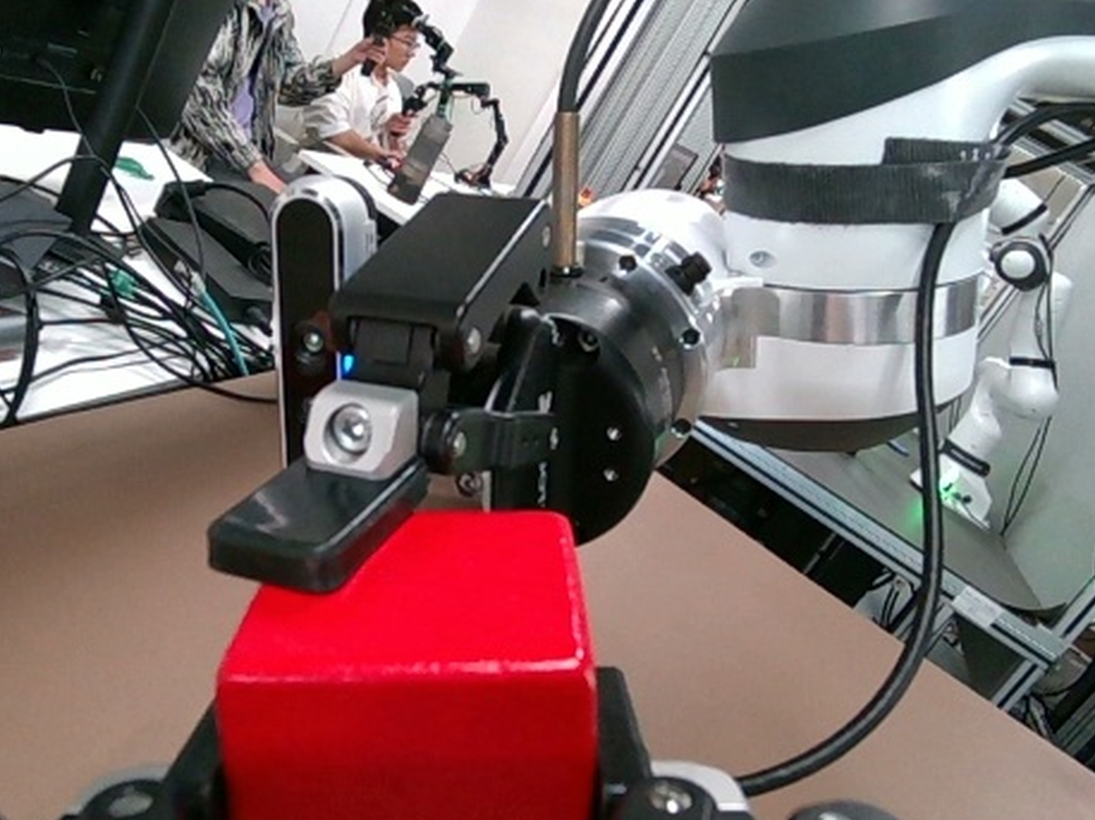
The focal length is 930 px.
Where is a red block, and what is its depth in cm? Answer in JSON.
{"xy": [407, 713], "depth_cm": 11.2}
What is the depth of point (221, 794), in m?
0.13
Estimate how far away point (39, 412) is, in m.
0.71
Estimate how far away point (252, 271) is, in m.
1.16
